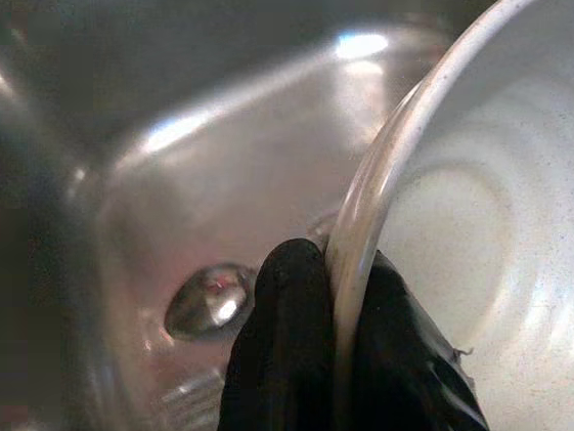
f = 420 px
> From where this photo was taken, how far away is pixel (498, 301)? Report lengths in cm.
Roughly 14.4 cm from the viewpoint.
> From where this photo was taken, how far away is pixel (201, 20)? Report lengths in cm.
Roughly 27.1 cm from the viewpoint.
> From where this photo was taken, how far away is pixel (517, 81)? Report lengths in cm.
Roughly 10.8 cm from the viewpoint.
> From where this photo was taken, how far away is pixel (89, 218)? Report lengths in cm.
Roughly 26.6 cm from the viewpoint.
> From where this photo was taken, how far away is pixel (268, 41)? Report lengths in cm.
Roughly 30.2 cm from the viewpoint.
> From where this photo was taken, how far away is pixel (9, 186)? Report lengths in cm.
Roughly 22.3 cm from the viewpoint.
